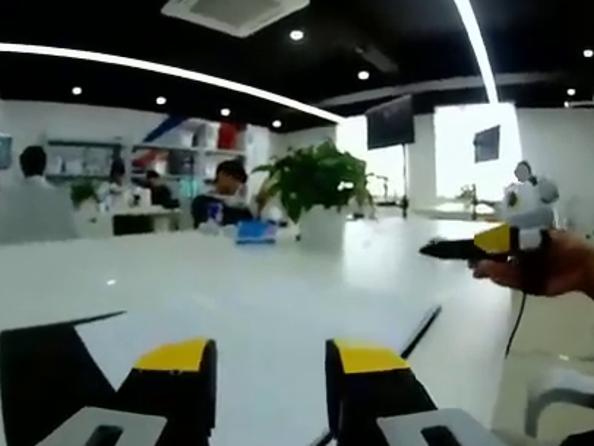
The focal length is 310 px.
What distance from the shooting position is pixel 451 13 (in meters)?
2.580

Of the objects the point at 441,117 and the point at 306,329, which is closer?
the point at 306,329

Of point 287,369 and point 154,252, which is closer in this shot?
point 287,369

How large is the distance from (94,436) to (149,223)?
3616mm

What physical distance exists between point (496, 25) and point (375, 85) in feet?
8.837

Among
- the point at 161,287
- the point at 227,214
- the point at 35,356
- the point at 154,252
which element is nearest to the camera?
the point at 35,356

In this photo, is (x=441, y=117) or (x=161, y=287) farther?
(x=441, y=117)

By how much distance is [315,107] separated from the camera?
587.2cm

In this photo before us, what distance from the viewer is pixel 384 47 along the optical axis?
142.28 inches

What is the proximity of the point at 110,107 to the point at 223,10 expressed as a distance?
350.0cm

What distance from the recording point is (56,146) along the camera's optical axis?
145.84 inches

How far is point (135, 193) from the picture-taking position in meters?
3.117

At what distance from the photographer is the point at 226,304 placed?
426 mm

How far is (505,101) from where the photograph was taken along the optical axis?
4206 millimetres

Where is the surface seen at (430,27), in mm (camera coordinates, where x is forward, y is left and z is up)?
(2952, -1691, 2327)

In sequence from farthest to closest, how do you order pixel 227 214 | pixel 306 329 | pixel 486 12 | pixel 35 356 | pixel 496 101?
pixel 496 101 → pixel 486 12 → pixel 227 214 → pixel 306 329 → pixel 35 356

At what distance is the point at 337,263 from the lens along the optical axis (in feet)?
2.369

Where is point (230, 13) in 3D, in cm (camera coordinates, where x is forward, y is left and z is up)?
(225.4, 54.8, 185.9)

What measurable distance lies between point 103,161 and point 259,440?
5.442 m

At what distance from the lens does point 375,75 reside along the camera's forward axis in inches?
182.06

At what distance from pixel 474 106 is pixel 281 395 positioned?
5.730 metres

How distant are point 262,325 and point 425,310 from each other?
22.1 cm

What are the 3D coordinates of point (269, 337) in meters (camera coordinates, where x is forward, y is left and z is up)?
(0.329, 0.028, -0.127)
